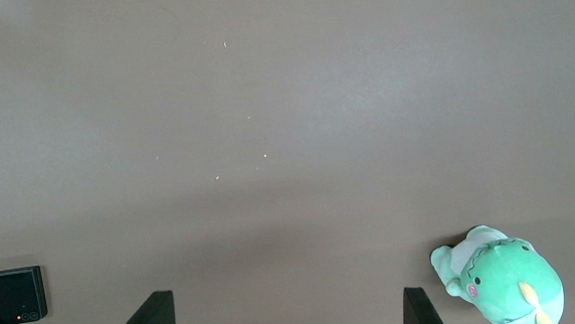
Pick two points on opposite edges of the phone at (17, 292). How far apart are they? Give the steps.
True span: about 8.9 cm
Edge pixels: (14, 269), (22, 323)
Span in pixels = sqrt((22 - 14)^2 + (323 - 269)^2) = 55 px
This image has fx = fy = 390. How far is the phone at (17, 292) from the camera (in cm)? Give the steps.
Depth = focal length * true span / span in pixels = 390 * 8.9 / 55 = 63.1 cm
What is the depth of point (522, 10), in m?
0.58
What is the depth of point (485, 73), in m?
0.59
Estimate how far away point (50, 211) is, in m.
0.60
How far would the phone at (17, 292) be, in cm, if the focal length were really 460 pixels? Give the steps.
Depth = focal length * true span / span in pixels = 460 * 8.9 / 55 = 74.4 cm
